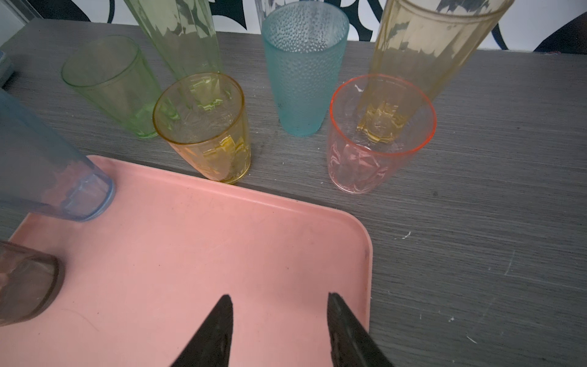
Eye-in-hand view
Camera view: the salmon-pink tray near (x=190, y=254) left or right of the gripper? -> Left.
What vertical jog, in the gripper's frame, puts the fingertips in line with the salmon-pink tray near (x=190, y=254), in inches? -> Down 2.8 in.
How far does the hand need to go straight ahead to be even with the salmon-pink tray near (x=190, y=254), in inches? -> 4.0 in.
